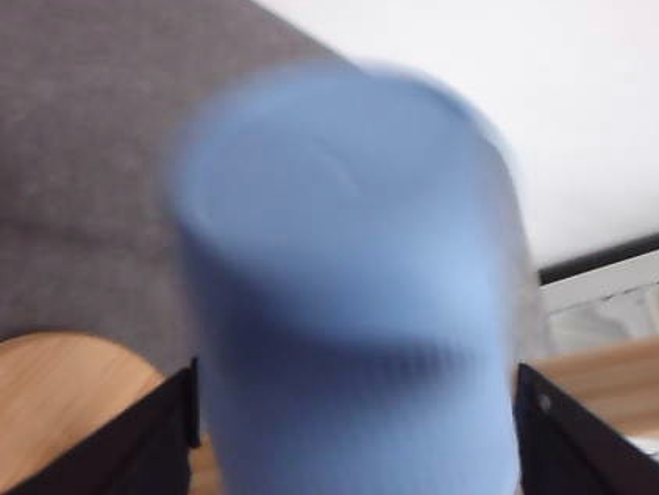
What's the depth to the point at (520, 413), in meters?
0.118
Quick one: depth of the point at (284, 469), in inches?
4.4
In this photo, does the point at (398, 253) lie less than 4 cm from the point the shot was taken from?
nope
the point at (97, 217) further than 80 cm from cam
nope
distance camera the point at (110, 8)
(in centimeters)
46.5
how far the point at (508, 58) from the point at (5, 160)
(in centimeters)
54.0
